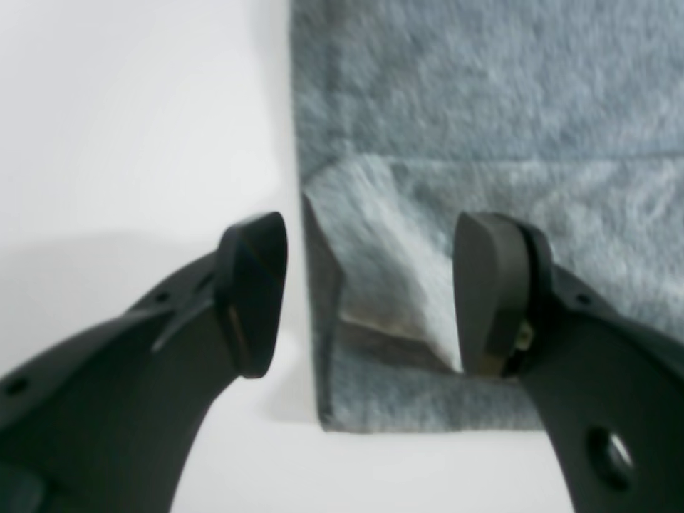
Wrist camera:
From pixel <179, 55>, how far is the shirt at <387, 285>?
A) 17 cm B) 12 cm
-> B)
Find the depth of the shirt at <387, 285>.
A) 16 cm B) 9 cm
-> A)
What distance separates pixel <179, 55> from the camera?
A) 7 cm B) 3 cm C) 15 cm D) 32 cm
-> C)
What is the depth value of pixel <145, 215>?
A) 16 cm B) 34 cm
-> A)
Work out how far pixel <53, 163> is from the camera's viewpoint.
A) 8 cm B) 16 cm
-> B)
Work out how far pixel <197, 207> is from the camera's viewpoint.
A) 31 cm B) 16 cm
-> B)
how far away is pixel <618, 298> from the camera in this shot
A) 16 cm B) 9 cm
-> A)
